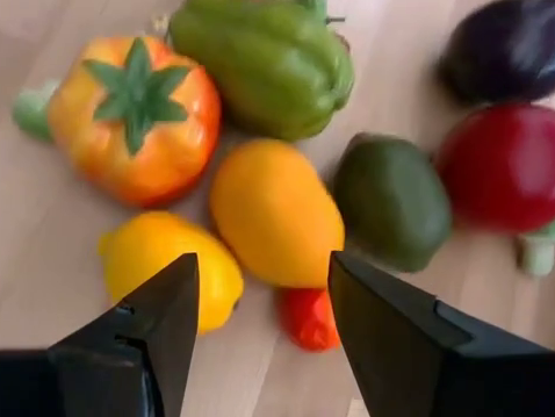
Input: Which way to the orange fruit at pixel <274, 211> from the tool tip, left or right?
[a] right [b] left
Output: a
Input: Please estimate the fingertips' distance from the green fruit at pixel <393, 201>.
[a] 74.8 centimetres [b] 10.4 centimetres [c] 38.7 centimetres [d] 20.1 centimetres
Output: b
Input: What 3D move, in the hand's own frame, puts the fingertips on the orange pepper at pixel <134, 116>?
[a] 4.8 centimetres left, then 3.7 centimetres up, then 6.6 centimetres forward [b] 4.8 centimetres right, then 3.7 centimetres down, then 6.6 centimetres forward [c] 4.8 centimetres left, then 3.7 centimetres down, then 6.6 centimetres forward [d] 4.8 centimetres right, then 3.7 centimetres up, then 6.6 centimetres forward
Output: a
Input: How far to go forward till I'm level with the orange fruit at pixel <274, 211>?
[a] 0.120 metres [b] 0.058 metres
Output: b
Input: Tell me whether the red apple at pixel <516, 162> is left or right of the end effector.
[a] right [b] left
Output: a
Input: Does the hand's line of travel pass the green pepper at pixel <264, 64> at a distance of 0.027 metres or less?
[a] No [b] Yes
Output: a
